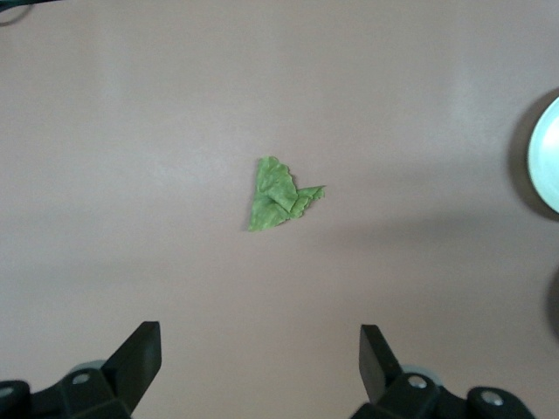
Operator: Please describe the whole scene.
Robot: The camera looks down at a smooth, pale surface with a folded green leaf near the middle. Two black gripper fingers reach in from the bottom corners. Part of a pale mint, rounded object shows at the right edge, and a bit of something dark is at the top left corner.
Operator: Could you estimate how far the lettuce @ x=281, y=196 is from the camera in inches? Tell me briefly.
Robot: Looks like 19.3 inches.
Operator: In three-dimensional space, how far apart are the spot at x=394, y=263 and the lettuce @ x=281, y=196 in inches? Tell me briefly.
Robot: Around 7.7 inches.
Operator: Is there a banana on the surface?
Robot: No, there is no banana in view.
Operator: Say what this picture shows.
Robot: A crumpled green leaf lies on a plain, light greyish surface, with black gripper fingers at the bottom and part of a pale mint round object at the right edge.
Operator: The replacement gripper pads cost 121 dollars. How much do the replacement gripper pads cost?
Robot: 121 dollars
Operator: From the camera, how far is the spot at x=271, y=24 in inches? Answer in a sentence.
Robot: It's about 18.8 inches away.
